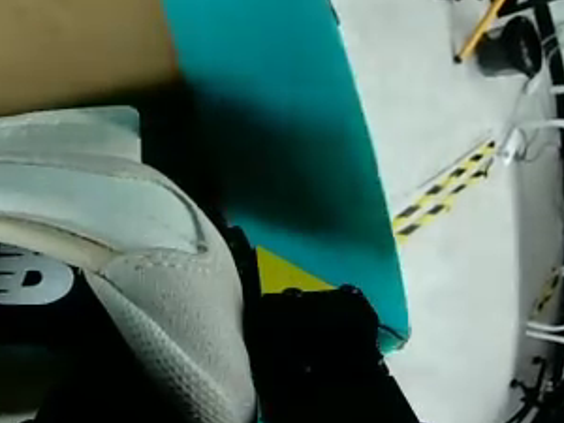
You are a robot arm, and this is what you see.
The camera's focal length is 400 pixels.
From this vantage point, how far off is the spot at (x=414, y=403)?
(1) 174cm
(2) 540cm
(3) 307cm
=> 1
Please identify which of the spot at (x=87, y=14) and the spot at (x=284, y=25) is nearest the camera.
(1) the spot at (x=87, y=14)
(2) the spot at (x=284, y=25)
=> 2
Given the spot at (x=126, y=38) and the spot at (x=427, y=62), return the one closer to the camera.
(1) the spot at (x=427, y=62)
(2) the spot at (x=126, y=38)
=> 2
